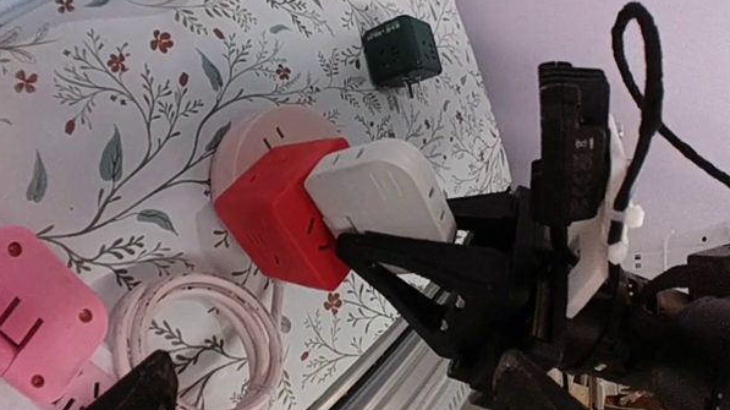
<question>If the camera were level and pointing due north, would the round pink socket be toward the west or east?</question>
<answer>west</answer>
<question>Suppose the red socket block at x=279, y=225 gets packed so it sits right over the dark green cube at x=401, y=53. In the photo, does the red socket block at x=279, y=225 move right or left?</question>
<answer>right</answer>
<question>Suppose the round pink socket is slid to the right in the camera's view while the gripper stays still. Relative to the gripper, is the round pink socket moving toward it or away from it?</question>
<answer>toward it</answer>
<question>To push the pink cube at x=15, y=305 off the nearer of the photo's left and right edges, which side of it do I poke, left or right?</question>
<answer>right</answer>
<question>If this photo were flipped upside down, would the dark green cube at x=401, y=53 appear below the round pink socket?</question>
<answer>yes</answer>
<question>If the image is rotated 180 degrees, which side of the red socket block at x=279, y=225 does the pink cube at x=15, y=305 end up on: left or right?</question>
<answer>right</answer>
